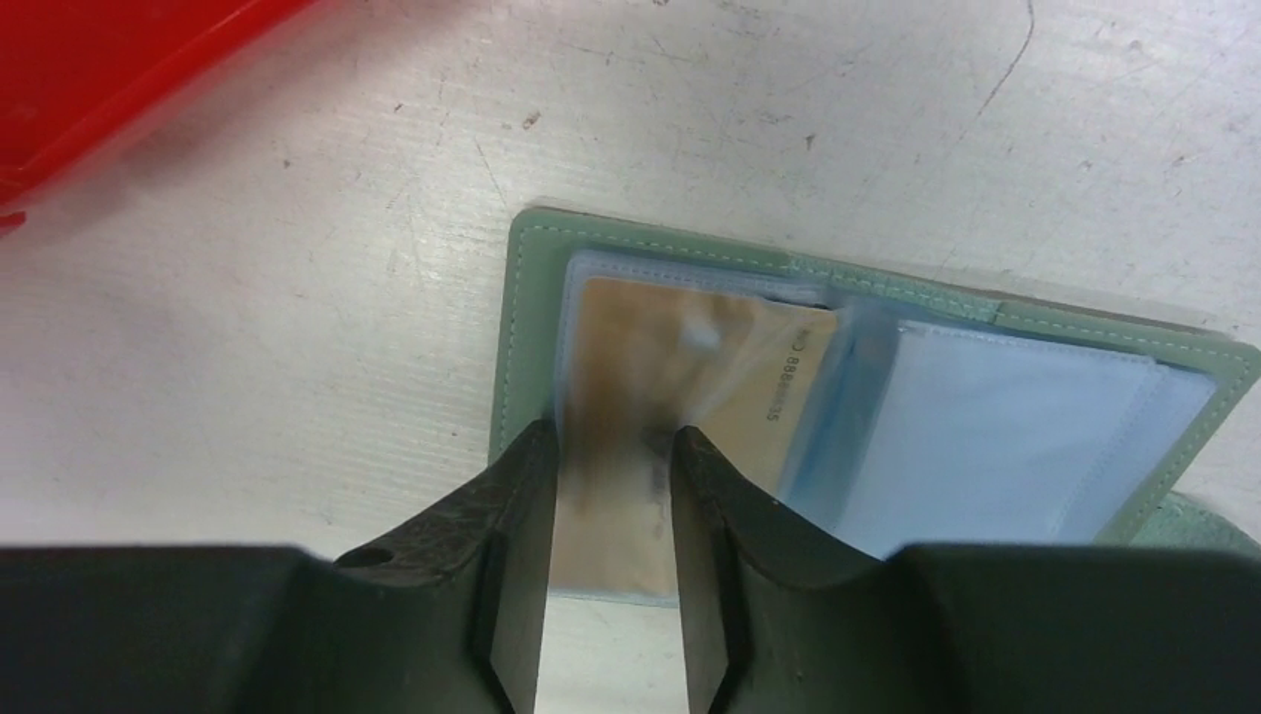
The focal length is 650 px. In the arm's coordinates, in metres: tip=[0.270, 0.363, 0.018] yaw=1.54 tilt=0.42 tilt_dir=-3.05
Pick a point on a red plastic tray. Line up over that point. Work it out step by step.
Red plastic tray: at (98, 55)
Spot straight below the gripper: (612, 433)
Offset right in the picture ≈ -0.068 m
Offset up in the picture ≈ 0.080 m
Picture right, in the arm's axes = (cos(yaw), sin(yaw)) = (cos(1.54), sin(1.54)) = (0.031, 1.000)
Picture up, in the arm's axes = (-sin(yaw), cos(yaw)) = (-1.000, 0.031)
Move = offset right · picture right + offset up · picture up = -0.068 · (0.031, 1.000) + 0.080 · (-1.000, 0.031) = (-0.082, -0.066) m
Target = tip + move = (0.270, 0.363) + (-0.082, -0.066) = (0.188, 0.297) m
Distance to move = √((-0.082)² + (-0.066)²) = 0.105 m
Lined up before moving (within 0.02 m)? 0.105 ≥ 0.02, so no
